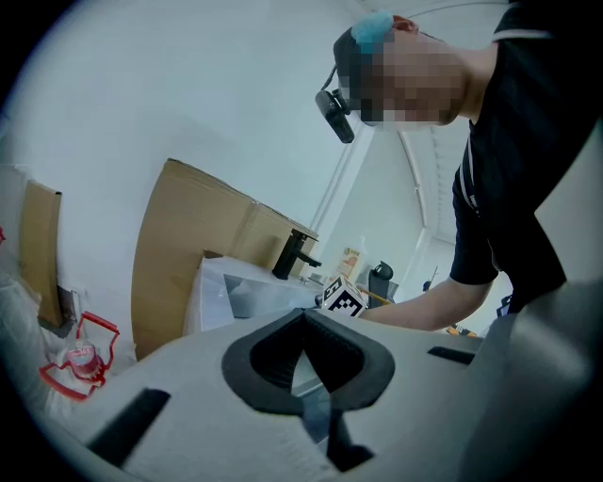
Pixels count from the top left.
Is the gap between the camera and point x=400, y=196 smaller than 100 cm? no
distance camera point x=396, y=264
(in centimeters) About 226.8 cm from the camera.
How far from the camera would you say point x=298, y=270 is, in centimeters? I'd estimate 61.8 cm.
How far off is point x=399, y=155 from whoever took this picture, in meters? Its depth is about 1.453 m.
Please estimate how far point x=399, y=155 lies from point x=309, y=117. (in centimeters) Close to 166.0 cm.
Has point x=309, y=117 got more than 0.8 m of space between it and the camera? no
